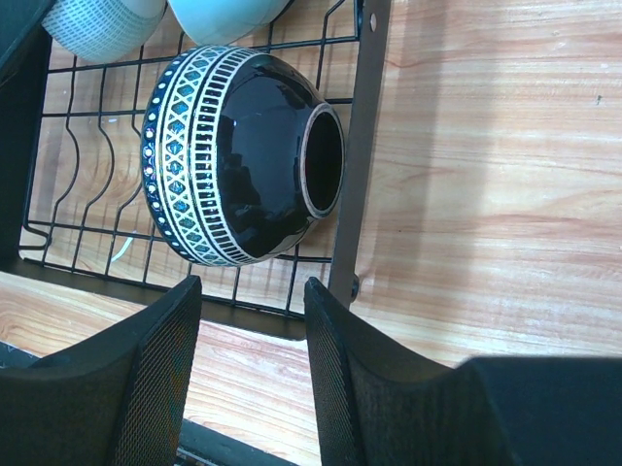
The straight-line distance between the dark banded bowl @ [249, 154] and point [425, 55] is 142 mm.
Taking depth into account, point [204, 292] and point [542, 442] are 273 mm apart.
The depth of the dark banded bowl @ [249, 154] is 165 mm.
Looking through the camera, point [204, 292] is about 288 mm away.
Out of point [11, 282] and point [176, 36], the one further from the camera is point [11, 282].
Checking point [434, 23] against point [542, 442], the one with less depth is point [542, 442].
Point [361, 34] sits 191 mm from the camera.
